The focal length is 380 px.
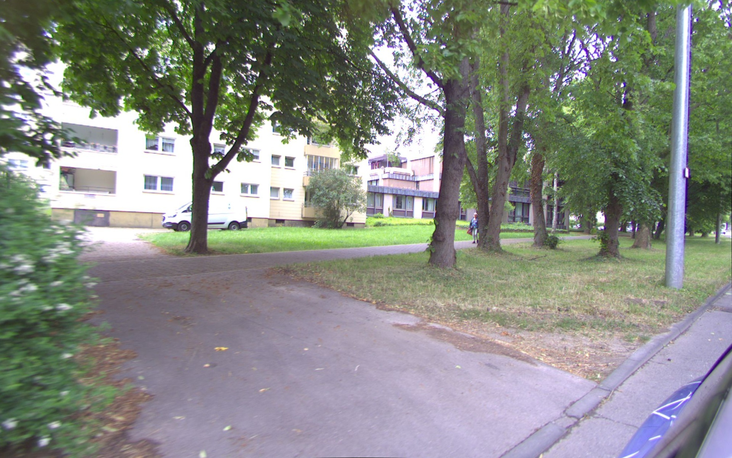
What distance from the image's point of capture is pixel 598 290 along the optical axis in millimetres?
7430

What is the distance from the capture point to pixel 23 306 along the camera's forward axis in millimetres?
5077

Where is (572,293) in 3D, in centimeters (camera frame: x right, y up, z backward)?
(394, -123, -707)

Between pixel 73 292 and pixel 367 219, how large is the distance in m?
33.1

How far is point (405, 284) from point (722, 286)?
764 centimetres

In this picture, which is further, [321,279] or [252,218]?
[252,218]

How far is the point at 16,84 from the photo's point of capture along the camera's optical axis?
11.7 ft

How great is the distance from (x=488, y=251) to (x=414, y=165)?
1743 inches

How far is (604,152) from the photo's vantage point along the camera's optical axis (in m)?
13.6

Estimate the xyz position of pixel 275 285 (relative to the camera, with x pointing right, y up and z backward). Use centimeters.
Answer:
(-167, -114, -742)

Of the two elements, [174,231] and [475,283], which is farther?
[174,231]

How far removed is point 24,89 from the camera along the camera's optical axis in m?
3.52

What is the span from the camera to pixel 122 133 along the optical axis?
975 inches

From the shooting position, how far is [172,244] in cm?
1402

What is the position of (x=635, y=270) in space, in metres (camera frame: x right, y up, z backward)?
(7.81, -1.24, -10.77)

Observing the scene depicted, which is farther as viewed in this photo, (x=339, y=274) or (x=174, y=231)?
(x=174, y=231)

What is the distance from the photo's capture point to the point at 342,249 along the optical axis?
1469 centimetres

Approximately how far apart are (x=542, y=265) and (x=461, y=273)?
15.0ft

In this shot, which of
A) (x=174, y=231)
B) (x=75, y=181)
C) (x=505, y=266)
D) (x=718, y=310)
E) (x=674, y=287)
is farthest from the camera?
(x=75, y=181)

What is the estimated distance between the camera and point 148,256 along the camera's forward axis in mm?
10767

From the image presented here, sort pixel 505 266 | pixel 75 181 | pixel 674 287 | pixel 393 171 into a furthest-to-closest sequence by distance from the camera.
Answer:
pixel 393 171
pixel 75 181
pixel 505 266
pixel 674 287

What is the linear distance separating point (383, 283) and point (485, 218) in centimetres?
955

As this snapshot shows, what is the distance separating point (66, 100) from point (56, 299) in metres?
2.88
